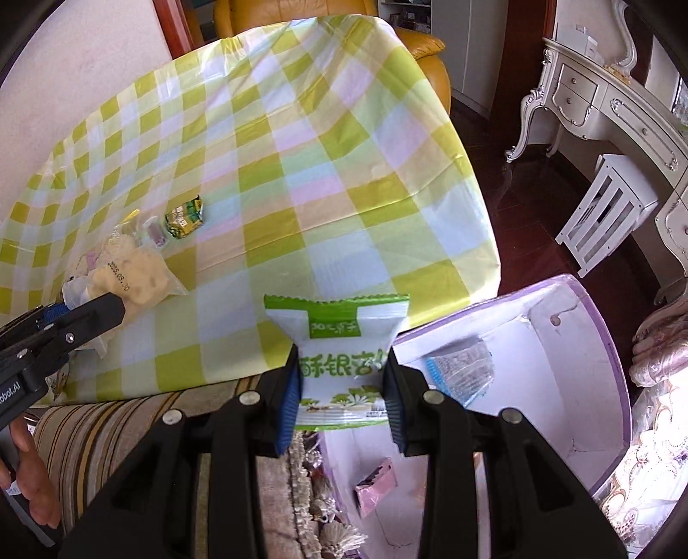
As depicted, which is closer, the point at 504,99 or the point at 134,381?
the point at 134,381

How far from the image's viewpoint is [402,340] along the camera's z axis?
21.6cm

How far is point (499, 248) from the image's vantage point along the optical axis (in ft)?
3.006

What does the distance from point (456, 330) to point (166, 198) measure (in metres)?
0.412

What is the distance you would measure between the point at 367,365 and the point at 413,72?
27.9cm

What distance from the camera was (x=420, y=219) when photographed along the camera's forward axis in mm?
236

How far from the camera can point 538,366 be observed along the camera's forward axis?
11.00 inches

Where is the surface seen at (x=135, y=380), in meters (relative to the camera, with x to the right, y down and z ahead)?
(-0.201, 0.094, 0.185)

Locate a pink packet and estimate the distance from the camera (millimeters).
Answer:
(376, 486), 203 millimeters

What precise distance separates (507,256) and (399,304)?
100.7cm

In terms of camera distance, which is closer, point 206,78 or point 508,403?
point 508,403

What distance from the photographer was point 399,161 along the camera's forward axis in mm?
250

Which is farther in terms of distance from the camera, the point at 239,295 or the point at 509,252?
the point at 509,252

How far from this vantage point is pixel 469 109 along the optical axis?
149.1 centimetres

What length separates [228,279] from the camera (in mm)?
226

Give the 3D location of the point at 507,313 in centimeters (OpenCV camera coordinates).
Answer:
(19.5, 3.6, 27.0)

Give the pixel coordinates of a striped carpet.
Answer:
(112, 426)

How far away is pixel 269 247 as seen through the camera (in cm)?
23.7

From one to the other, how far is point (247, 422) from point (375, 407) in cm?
6.0
